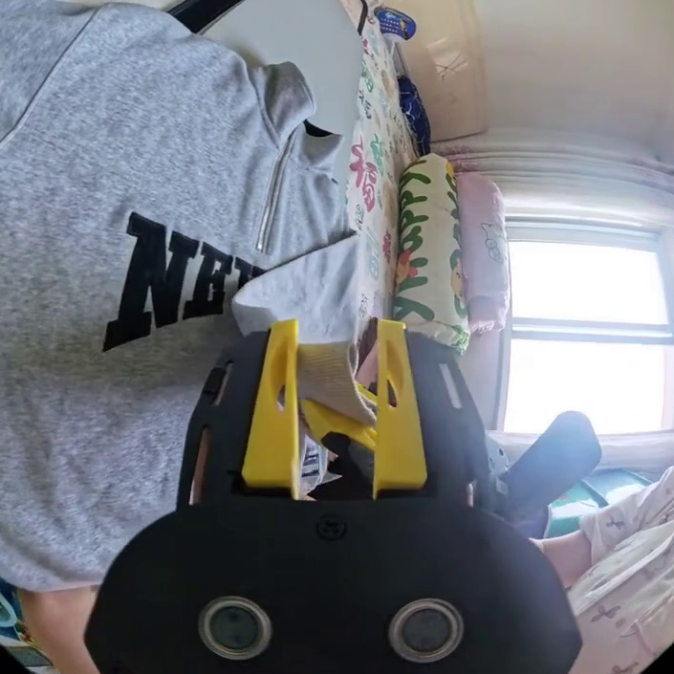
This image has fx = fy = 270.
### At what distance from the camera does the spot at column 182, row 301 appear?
Around 327 mm.

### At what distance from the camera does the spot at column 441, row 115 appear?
Around 2023 mm.

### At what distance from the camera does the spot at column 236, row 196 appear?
Around 389 mm.

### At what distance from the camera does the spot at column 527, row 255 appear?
Around 2112 mm.

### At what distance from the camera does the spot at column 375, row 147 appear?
Around 1049 mm.

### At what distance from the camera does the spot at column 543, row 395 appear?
Around 1843 mm.

